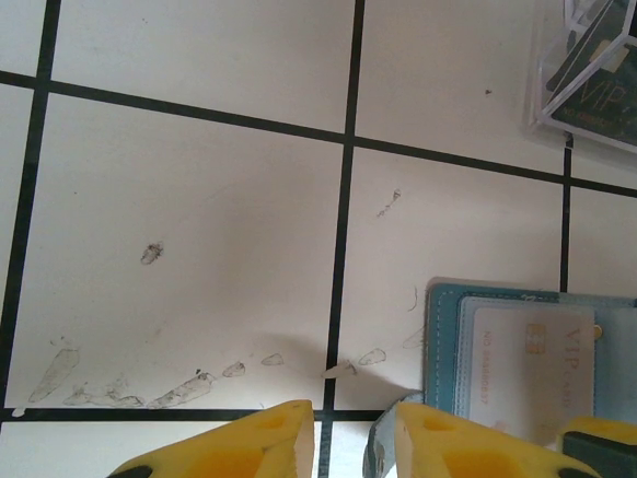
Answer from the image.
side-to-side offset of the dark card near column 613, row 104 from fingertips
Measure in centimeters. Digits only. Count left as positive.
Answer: -10.3
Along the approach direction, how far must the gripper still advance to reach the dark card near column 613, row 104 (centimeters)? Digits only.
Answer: 11.3
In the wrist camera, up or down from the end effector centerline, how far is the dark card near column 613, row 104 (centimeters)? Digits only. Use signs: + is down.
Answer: -5.4
